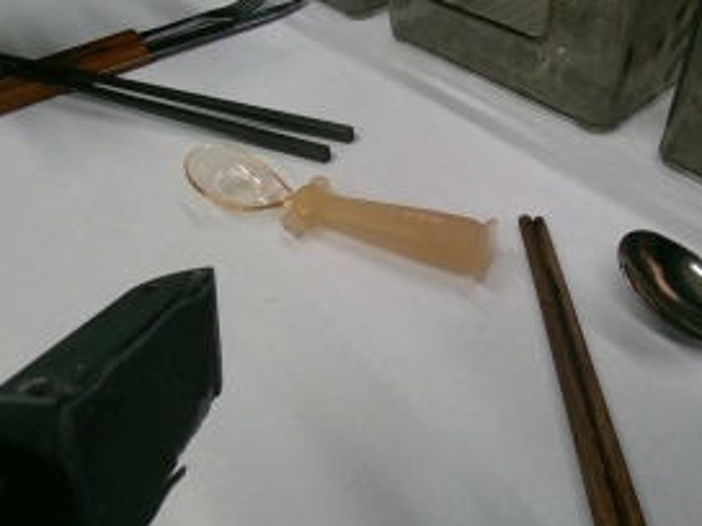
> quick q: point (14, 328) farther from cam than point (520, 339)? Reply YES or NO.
YES.
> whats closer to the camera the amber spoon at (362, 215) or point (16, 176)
The amber spoon at (362, 215).
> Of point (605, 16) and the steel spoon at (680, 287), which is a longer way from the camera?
Point (605, 16).
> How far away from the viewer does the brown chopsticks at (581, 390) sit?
6.0 inches.
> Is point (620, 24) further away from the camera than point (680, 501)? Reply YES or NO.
YES.
